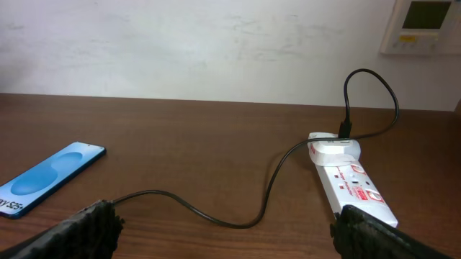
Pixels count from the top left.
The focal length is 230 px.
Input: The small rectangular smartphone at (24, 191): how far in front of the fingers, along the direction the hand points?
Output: 180 mm
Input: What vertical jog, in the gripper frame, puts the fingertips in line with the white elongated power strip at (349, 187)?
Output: down: 133 mm
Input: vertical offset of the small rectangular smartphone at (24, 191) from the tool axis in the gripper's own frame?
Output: down: 140 mm
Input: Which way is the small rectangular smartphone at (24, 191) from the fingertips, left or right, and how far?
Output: left: 281 mm
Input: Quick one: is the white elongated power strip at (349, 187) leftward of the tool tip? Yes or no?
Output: no
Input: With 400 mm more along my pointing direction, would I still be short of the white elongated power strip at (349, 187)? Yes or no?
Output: no
